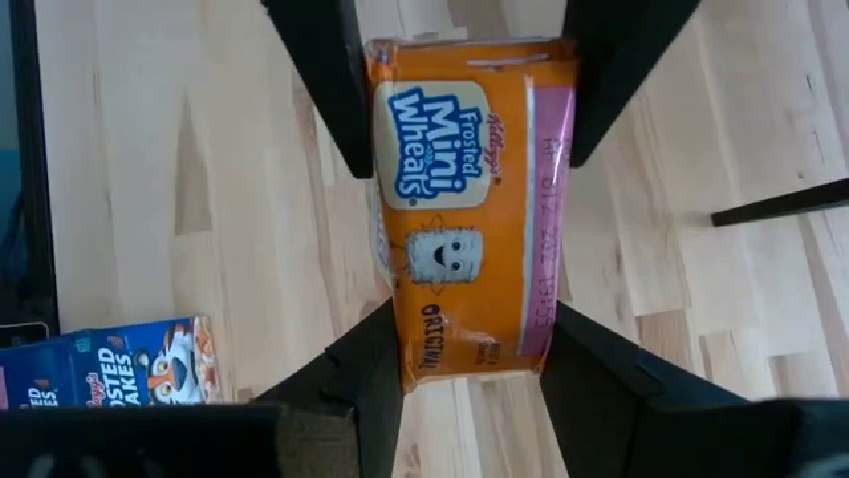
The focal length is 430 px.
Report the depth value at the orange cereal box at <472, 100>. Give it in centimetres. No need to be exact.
8 cm
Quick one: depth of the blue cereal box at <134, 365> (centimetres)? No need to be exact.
25 cm
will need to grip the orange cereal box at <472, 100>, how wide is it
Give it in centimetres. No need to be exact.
3 cm
